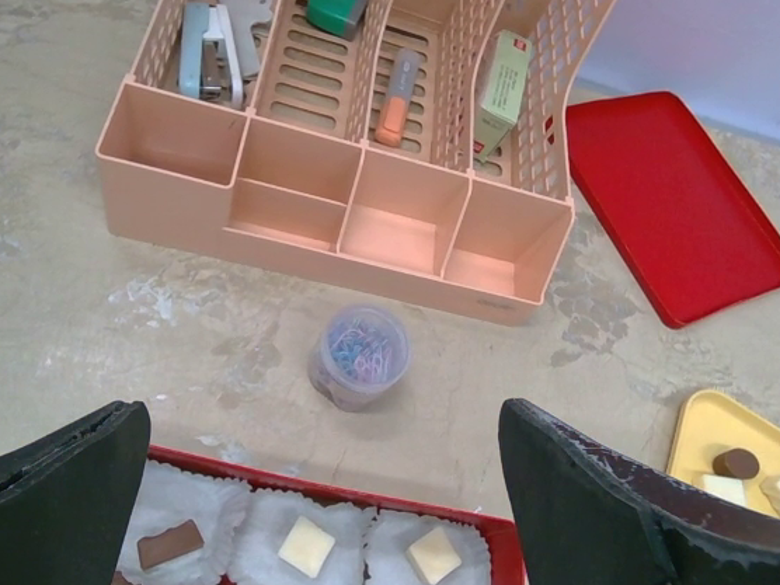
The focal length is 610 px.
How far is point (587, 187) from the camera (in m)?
0.580
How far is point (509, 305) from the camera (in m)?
0.461
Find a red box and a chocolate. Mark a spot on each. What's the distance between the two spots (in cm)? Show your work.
Red box: pixel (498, 529), depth ≈ 37.4 cm
Chocolate: pixel (159, 547), depth ≈ 33.5 cm
Offset across the image ≈ 19.9 cm
Depth offset = 37.4 - 33.5 = 3.9 cm
Distance = √(offset across the image² + depth offset²) = √(19.9² + 3.9²) = 20.3 cm
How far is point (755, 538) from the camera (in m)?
0.066
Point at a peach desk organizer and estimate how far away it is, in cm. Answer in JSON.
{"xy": [267, 187], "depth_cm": 41.2}
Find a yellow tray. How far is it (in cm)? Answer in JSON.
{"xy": [721, 425], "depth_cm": 50.3}
